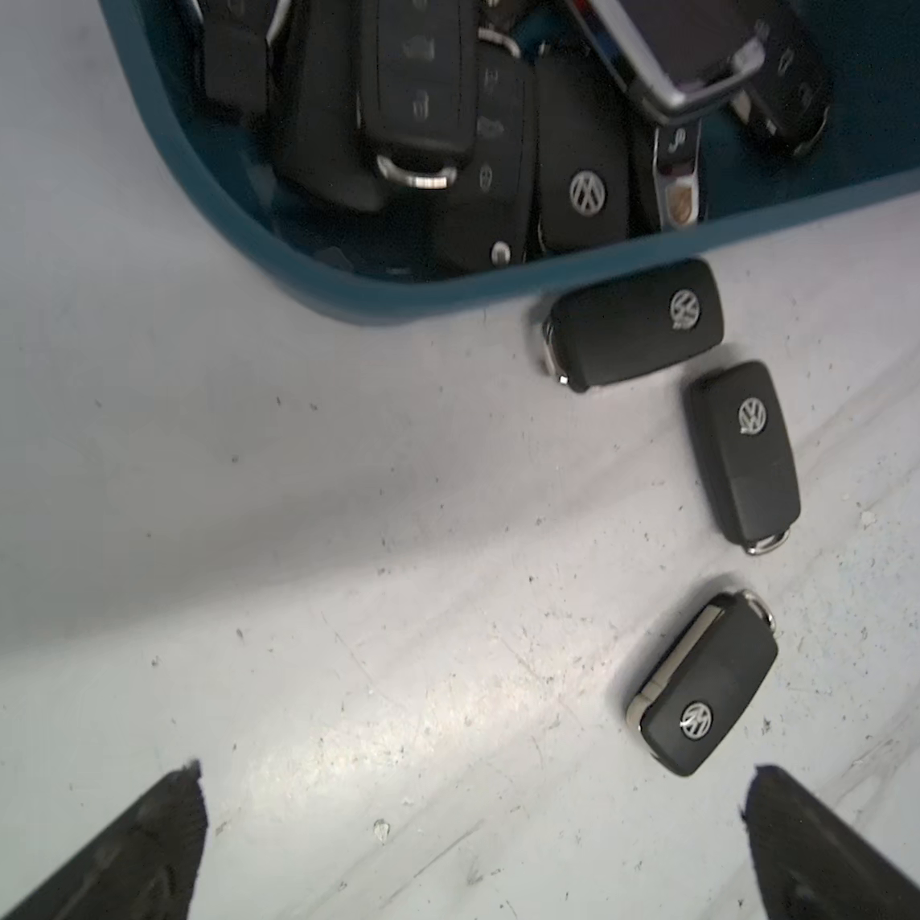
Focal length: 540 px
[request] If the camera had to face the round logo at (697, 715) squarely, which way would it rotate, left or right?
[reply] right
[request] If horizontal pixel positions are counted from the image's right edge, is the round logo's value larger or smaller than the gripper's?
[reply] smaller
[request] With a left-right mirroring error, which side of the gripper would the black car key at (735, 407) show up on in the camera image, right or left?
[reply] left
